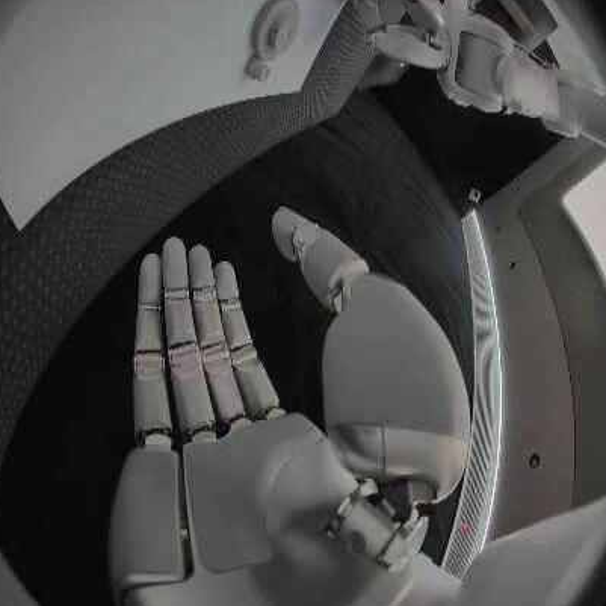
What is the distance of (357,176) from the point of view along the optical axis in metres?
1.21

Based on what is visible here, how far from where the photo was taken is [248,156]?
0.31 meters

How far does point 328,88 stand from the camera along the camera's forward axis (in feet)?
1.24

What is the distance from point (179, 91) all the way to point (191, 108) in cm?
2.5

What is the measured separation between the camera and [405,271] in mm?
1217

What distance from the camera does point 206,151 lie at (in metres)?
0.20

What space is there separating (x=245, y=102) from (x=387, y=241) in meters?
1.16

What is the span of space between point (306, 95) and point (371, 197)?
1034mm

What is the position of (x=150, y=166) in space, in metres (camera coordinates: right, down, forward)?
(-0.138, -0.101, 0.137)

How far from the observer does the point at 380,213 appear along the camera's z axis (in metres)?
1.23

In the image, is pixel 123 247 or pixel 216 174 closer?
pixel 123 247

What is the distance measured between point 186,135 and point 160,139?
0.107 feet

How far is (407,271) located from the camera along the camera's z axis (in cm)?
122.6

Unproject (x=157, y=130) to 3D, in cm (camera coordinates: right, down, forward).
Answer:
(-11.8, -11.6, 11.8)

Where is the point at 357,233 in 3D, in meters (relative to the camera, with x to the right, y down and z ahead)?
(0.293, -0.296, 1.049)

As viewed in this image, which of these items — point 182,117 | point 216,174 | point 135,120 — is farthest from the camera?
point 216,174

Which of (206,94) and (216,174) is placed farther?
(216,174)

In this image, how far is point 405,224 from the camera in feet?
4.54

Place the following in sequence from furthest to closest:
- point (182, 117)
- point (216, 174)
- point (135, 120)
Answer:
point (216, 174) → point (182, 117) → point (135, 120)

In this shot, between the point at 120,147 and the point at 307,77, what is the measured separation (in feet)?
1.03

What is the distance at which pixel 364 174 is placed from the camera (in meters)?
1.27

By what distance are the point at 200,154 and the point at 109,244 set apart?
0.426ft
